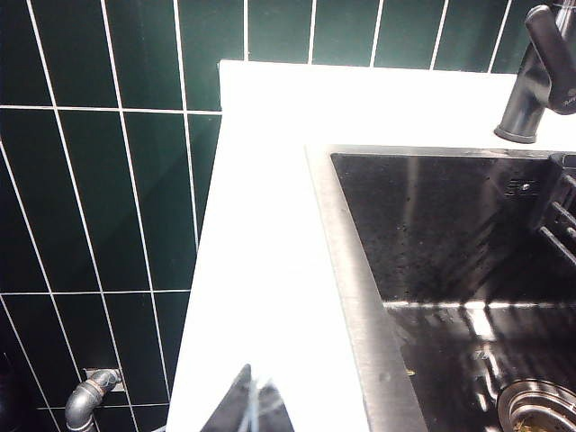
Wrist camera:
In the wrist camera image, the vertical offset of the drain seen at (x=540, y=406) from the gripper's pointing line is 29.8 centimetres down.
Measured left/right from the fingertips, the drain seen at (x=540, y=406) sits 26.1 centimetres to the right.
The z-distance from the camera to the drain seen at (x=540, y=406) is 42.4 centimetres.
